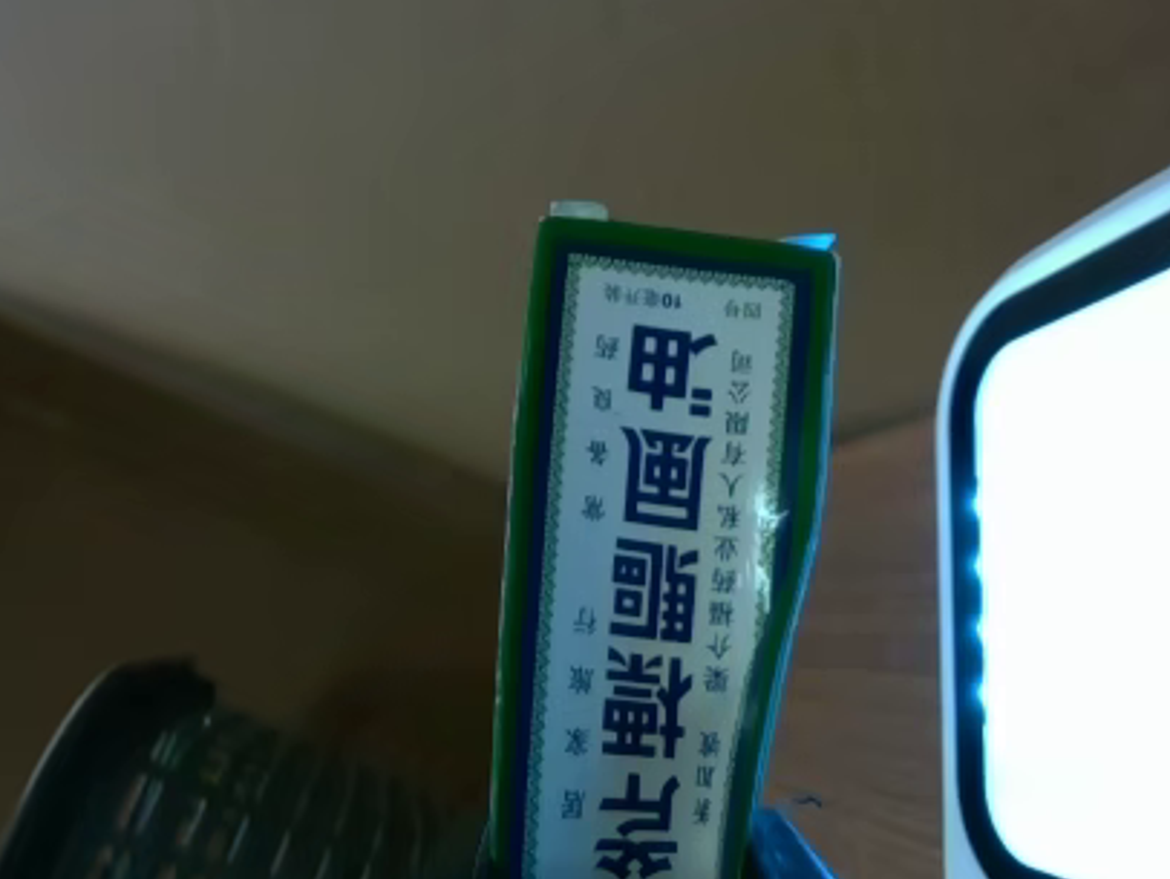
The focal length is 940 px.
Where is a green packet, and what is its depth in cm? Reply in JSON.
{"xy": [678, 353], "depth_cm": 8.0}
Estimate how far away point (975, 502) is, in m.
0.145
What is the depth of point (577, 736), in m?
0.078
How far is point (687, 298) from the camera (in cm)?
8.0
